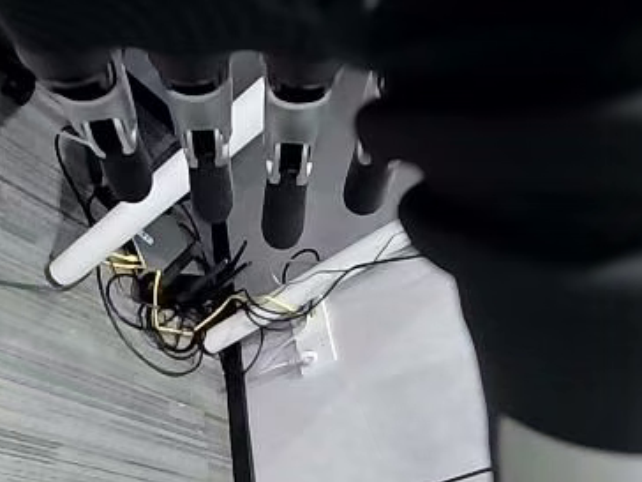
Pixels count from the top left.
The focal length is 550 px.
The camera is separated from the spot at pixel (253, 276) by 1162 millimetres.
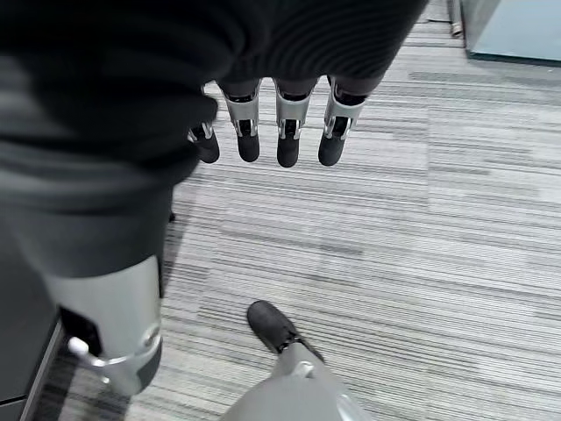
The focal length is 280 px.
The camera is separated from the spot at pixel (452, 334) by 499 millimetres.
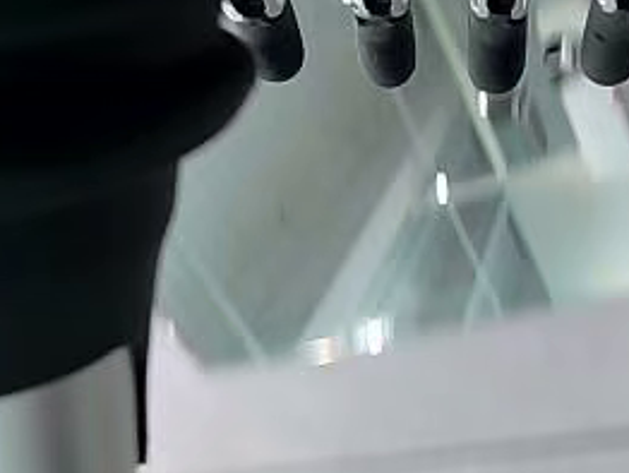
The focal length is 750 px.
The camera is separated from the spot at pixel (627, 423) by 785 millimetres.
